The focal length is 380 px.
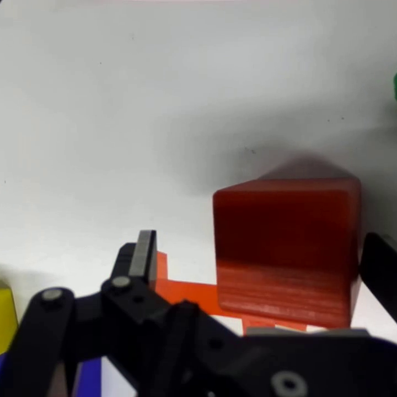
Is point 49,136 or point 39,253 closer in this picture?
point 49,136

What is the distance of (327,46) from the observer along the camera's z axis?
0.556 feet

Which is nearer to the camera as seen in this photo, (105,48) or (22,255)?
(105,48)

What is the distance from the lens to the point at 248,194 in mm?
150

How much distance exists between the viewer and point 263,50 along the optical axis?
0.18 m

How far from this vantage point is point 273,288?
14.9 centimetres

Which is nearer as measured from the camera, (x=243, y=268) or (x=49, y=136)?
(x=243, y=268)

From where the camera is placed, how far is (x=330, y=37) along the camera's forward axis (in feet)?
0.55

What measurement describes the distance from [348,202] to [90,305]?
9.1cm

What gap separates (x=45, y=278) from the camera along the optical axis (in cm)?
27.7

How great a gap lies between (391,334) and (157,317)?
12.7 centimetres

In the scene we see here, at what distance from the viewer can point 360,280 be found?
0.17m

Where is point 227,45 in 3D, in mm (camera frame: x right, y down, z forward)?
(15, -77, 190)

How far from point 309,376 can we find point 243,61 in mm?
152

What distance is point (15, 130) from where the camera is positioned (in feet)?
0.89

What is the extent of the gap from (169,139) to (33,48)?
0.12 m

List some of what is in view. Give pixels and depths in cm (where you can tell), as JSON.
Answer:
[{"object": "red cube", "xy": [286, 253], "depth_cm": 14.4}, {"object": "orange-red tape grid", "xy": [189, 292]}]

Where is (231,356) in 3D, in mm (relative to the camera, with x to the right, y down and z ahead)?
(7, 34, 81)
